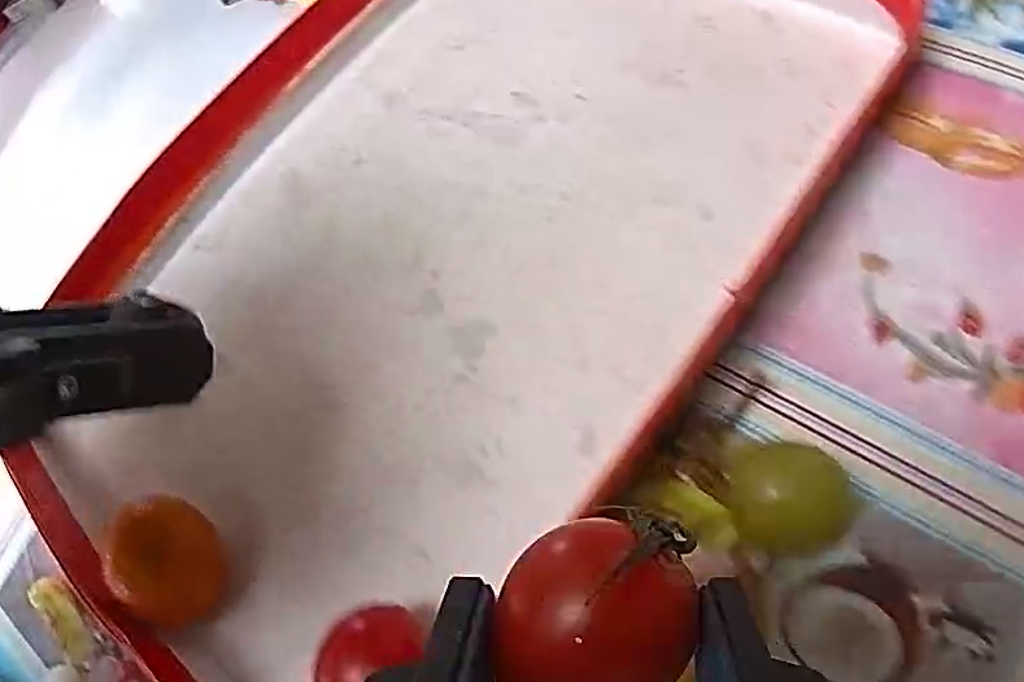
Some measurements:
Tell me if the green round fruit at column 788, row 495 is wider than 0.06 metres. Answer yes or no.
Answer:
No.
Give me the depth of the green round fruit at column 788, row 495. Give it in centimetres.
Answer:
16.8
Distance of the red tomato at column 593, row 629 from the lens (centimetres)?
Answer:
10.4
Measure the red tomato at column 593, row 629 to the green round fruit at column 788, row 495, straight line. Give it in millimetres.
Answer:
78
